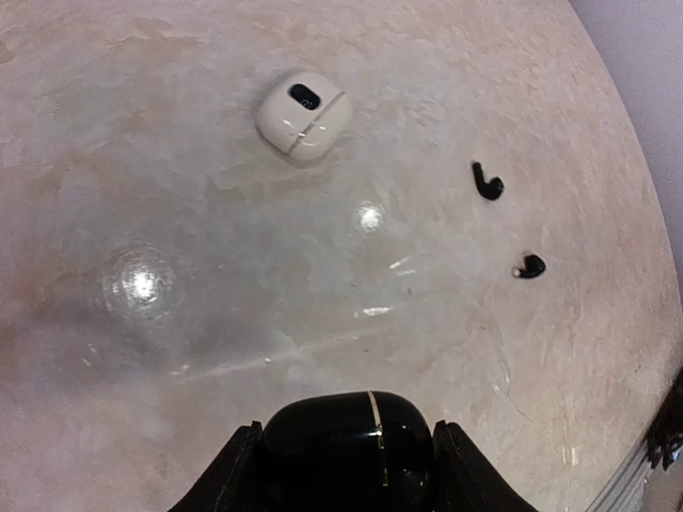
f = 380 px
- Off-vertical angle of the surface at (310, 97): 87 deg
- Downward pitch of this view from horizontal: 64 deg
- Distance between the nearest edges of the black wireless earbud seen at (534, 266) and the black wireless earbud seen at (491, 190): 53 mm
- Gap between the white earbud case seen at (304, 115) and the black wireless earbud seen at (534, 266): 164 mm
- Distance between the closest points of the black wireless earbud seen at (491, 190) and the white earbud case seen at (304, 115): 110 mm
